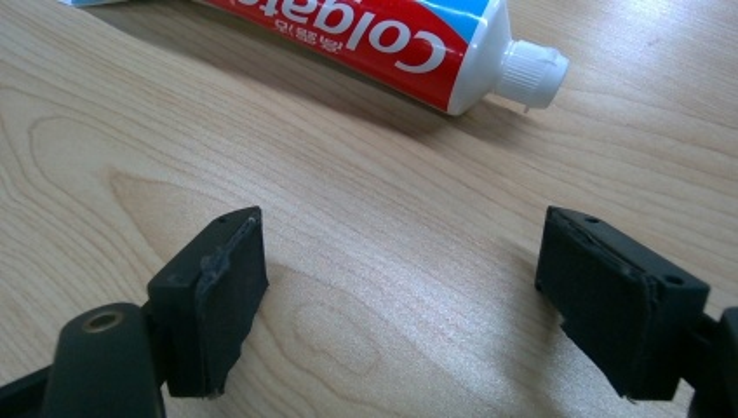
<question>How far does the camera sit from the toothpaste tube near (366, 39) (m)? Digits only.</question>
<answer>0.114</answer>
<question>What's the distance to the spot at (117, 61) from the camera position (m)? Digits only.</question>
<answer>0.150</answer>
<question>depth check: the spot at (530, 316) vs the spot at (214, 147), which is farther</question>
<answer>spot at (214, 147)</answer>
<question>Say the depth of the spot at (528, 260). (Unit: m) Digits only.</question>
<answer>0.108</answer>
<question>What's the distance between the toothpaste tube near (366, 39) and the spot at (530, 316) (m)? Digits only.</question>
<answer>0.092</answer>
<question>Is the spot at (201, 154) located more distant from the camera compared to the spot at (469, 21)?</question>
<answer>Yes</answer>
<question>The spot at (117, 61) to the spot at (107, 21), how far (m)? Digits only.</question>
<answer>0.029</answer>
